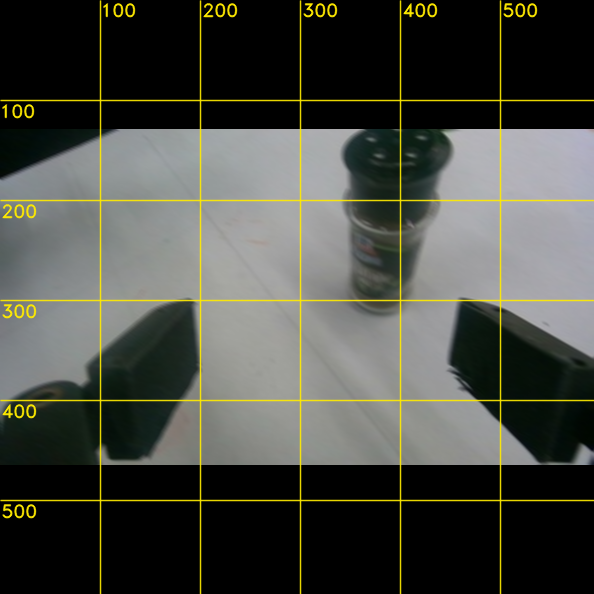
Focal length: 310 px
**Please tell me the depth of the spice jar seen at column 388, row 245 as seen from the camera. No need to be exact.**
Approximately 0.14 meters

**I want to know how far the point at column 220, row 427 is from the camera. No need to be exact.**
Approximately 0.17 meters

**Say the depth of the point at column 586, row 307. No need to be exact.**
Approximately 0.18 meters

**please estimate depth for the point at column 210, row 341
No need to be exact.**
Approximately 0.20 meters

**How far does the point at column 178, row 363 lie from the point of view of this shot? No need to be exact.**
Approximately 0.08 meters

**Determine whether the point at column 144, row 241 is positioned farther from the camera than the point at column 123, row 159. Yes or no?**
No

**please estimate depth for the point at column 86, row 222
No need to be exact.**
Approximately 0.30 meters

